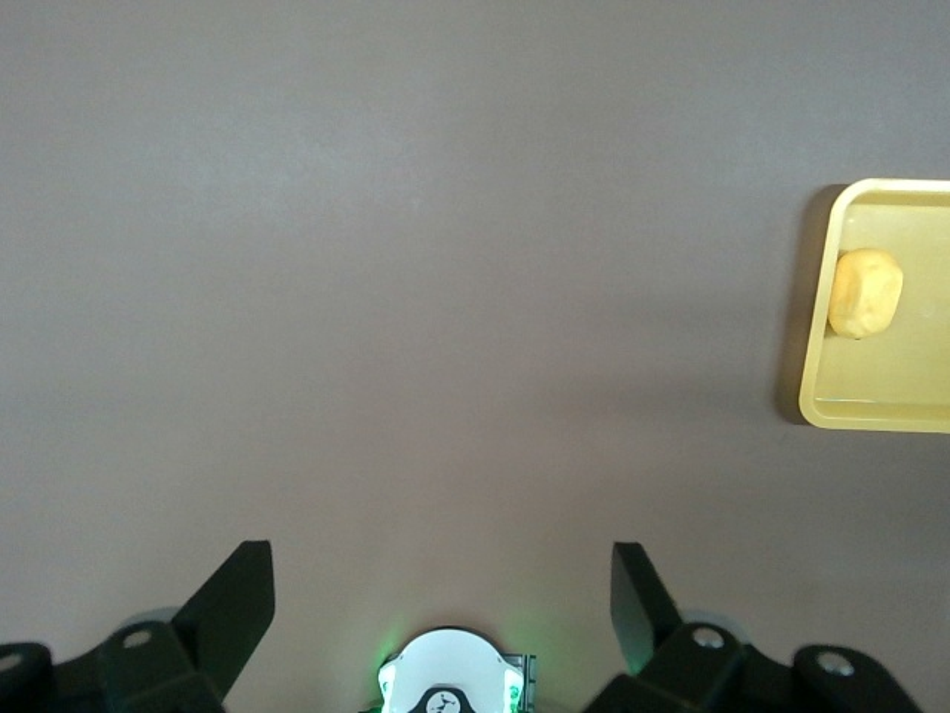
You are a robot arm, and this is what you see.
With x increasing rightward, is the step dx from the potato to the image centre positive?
No.
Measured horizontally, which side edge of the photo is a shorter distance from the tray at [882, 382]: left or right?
Right.
